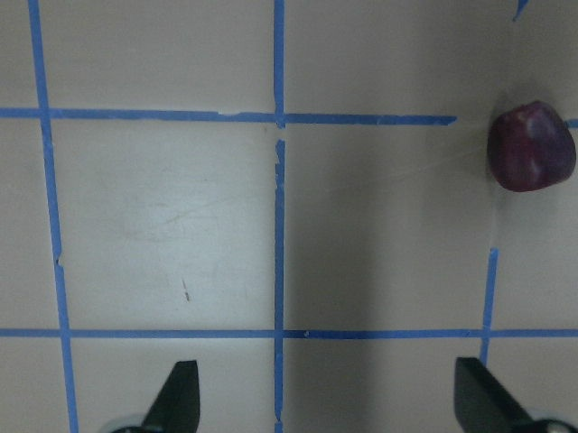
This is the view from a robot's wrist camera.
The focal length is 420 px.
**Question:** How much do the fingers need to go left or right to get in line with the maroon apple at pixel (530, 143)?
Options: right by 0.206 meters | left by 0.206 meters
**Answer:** right by 0.206 meters

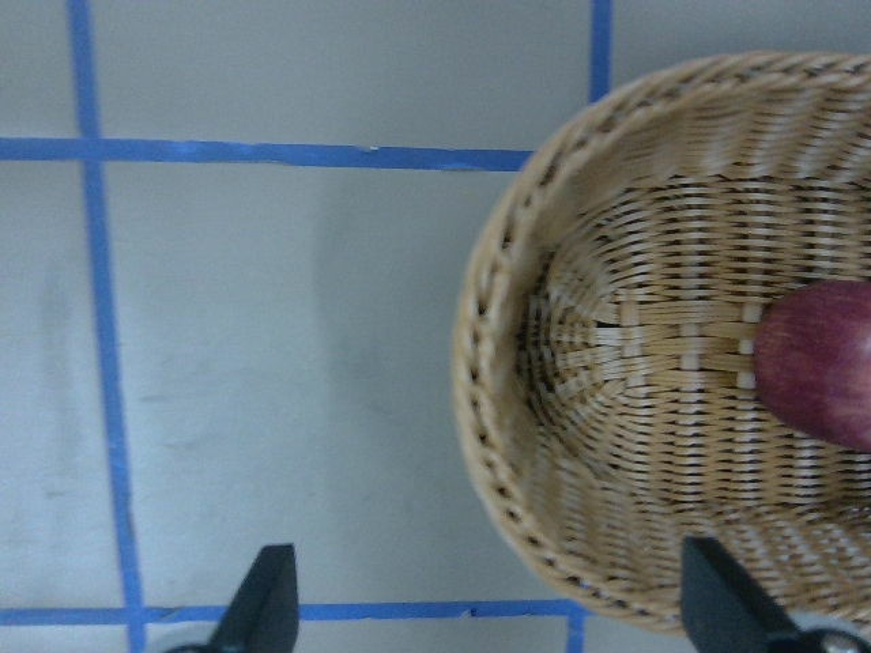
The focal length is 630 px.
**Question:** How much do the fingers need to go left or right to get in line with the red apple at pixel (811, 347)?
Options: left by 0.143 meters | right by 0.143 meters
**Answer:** right by 0.143 meters

